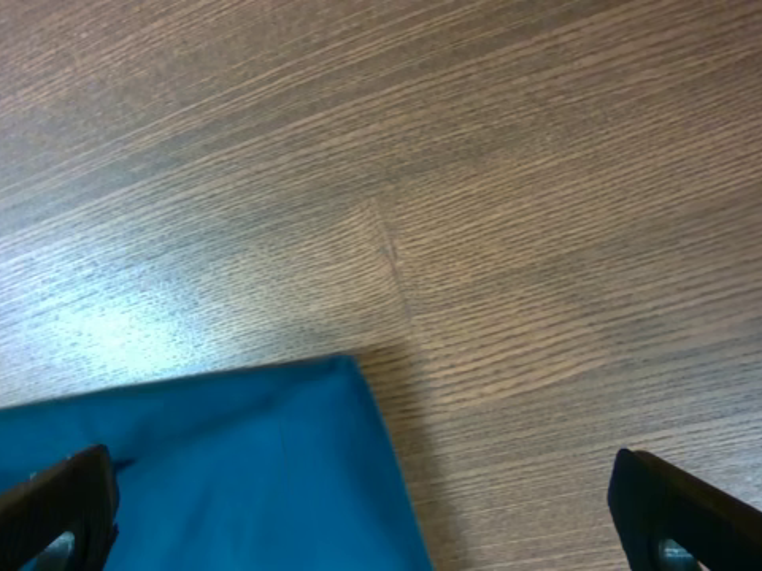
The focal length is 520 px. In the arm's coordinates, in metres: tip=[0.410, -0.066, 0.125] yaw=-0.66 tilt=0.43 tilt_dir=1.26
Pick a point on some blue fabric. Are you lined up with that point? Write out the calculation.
Blue fabric: pixel (261, 486)
Where the gripper would land: (424, 354)
Gap right in the picture ~ -0.076 m
Gap up in the picture ~ -0.064 m
Picture right, in the arm's axes = (cos(yaw), sin(yaw)) = (cos(-0.66), sin(-0.66)) = (0.790, -0.613)
Picture up, in the arm's axes = (-sin(yaw), cos(yaw)) = (0.613, 0.790)
Move = gap right * picture right + gap up * picture up = -0.076 * (0.790, -0.613) + (-0.064) * (0.613, 0.790) = (-0.099, -0.004) m
Goal = tip + move = (0.410, -0.066) + (-0.099, -0.004) = (0.311, -0.070) m
Distance to move = sqrt((-0.099)**2 + (-0.004)**2) = 0.099 m
Lined up (within 0.02 m)? 0.099 >= 0.02, so no
